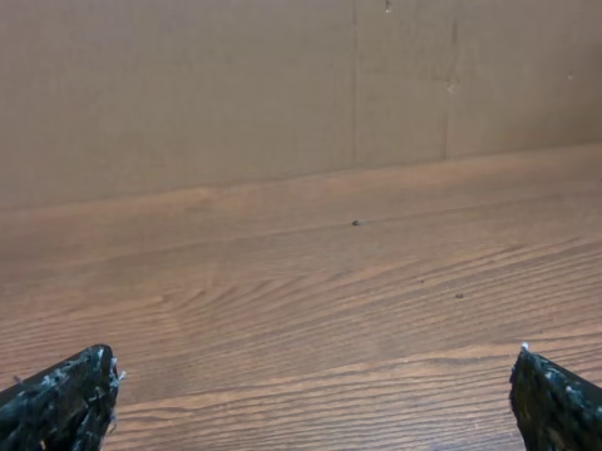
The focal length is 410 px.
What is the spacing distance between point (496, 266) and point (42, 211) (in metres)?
0.60

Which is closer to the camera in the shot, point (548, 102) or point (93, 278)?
point (93, 278)

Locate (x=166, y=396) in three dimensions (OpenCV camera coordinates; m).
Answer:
(-0.097, 0.124, 0.298)

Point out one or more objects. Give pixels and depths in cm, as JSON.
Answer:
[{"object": "plain beige wall", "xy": [171, 88], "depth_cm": 55.4}]

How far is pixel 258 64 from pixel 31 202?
0.38 metres

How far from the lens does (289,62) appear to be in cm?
55.4

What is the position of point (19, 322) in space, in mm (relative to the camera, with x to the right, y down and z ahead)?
(-258, 90, 384)

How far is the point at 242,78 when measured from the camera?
21.96 inches

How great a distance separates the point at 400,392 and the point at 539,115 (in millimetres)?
550

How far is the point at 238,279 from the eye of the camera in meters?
0.41

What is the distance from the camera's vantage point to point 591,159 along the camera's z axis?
23.36 inches

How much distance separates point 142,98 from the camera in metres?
0.56

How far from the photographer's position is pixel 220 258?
0.45 metres

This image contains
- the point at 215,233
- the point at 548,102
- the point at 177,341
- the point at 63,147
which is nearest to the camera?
the point at 177,341

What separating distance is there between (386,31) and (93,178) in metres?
0.46

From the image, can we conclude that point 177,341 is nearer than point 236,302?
Yes

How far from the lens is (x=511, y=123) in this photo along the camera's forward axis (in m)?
0.63

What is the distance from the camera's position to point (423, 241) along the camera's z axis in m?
0.44
